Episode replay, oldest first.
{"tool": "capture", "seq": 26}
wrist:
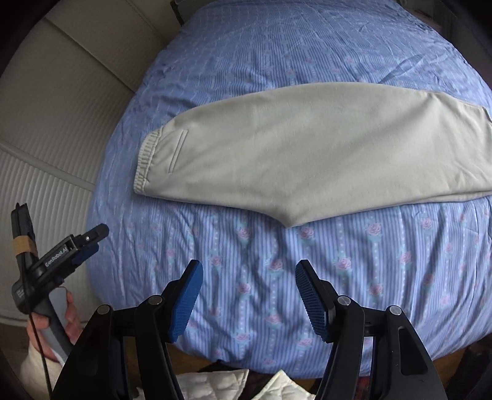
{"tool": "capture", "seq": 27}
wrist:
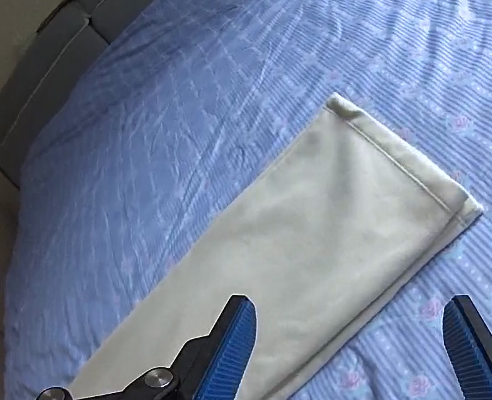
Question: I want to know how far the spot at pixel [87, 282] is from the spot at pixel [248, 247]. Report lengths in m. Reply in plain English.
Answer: It comes to 0.445 m.

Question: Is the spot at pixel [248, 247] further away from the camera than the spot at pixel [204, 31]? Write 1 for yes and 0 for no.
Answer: 0

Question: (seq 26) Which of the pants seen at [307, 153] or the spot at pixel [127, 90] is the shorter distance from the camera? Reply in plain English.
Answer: Closer: the pants seen at [307, 153]

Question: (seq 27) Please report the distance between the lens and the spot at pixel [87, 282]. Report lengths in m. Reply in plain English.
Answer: I'd estimate 0.751 m.

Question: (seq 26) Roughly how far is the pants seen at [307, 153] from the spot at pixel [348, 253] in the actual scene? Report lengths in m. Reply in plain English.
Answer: Roughly 0.162 m in a straight line.

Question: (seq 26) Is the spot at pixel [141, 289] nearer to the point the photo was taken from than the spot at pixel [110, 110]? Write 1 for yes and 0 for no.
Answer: 1

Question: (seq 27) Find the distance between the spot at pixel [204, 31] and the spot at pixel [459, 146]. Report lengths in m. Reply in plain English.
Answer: roughly 0.864 m

